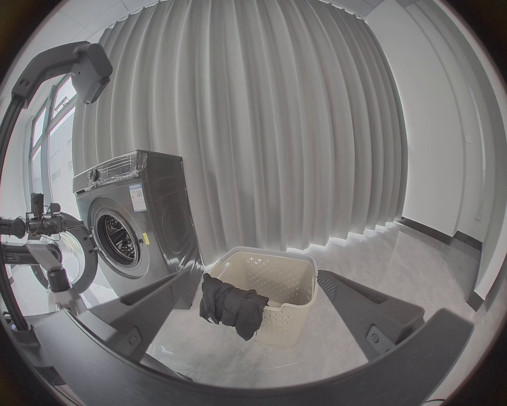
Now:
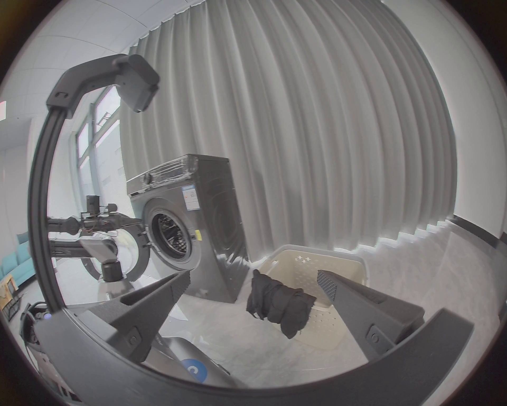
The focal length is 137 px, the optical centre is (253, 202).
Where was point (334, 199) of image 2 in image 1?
[285, 202]
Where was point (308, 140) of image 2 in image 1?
[263, 144]
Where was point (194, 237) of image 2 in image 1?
[142, 241]
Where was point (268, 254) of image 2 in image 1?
[220, 257]
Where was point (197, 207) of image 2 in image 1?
[144, 208]
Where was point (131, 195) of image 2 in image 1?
[77, 193]
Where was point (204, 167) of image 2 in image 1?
[154, 165]
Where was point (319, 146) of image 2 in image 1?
[273, 150]
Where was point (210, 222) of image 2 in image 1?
[158, 224]
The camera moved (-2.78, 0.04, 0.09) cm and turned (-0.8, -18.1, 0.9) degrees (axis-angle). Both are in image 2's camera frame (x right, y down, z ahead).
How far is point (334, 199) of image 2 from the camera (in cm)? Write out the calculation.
In image 1: (285, 202)
Lens distortion: too large to triangulate
Estimated depth ≈ 81.9 cm
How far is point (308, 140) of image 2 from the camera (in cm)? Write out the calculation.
In image 1: (263, 144)
Lens distortion: too large to triangulate
Estimated depth ≈ 81.9 cm
